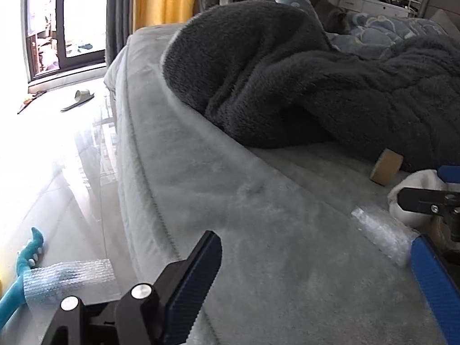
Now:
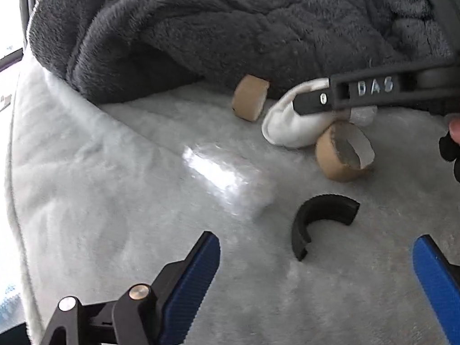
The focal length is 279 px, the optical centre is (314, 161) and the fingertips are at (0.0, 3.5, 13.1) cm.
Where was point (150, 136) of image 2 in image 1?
[306, 187]
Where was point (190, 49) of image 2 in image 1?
[343, 120]
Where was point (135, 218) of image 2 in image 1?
[315, 256]
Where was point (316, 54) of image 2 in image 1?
[431, 136]
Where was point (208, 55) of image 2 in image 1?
[355, 127]
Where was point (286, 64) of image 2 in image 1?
[410, 143]
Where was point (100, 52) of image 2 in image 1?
[261, 104]
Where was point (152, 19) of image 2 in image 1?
[314, 88]
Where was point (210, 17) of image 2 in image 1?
[359, 95]
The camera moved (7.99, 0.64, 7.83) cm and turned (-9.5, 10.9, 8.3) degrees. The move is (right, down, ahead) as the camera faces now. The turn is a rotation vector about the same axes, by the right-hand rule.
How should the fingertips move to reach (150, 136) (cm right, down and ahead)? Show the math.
Same point in image 1: (306, 187)
Lens distortion: too large to triangulate
Depth ≈ 21.6 cm
Right of the camera ≈ -14.5 cm
Down from the camera ≈ -2.3 cm
From the fingertips = (right, down, depth) - fingertips = (-14.5, -2.3, 21.6) - (0.0, 3.5, 13.1) = (-14.5, -5.8, 8.5) cm
Between the fingers? no
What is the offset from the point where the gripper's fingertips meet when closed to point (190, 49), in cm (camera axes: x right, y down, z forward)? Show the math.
Same point in image 1: (343, 120)
Lens distortion: too large to triangulate
Depth ≈ 23.3 cm
Right of the camera ≈ -11.9 cm
Down from the camera ≈ -10.8 cm
From the fingertips = (right, down, depth) - fingertips = (-11.9, -10.8, 23.3) - (0.0, 3.5, 13.1) = (-11.9, -14.3, 10.2) cm
Between the fingers? no
